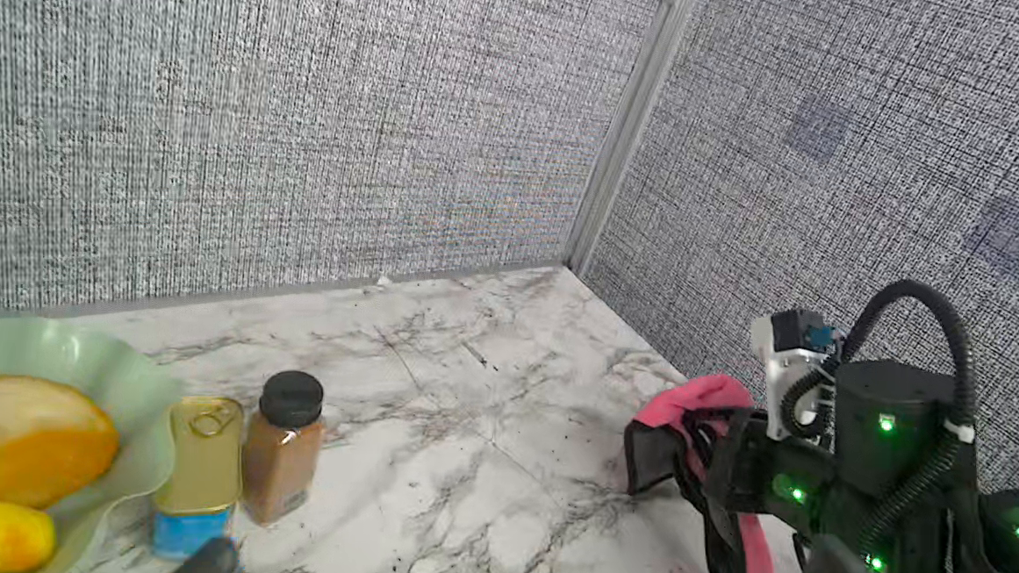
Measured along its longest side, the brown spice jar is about 112 mm.
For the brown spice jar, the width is 52 mm.
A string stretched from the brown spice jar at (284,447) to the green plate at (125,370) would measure 152 mm.
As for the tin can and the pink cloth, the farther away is the pink cloth.
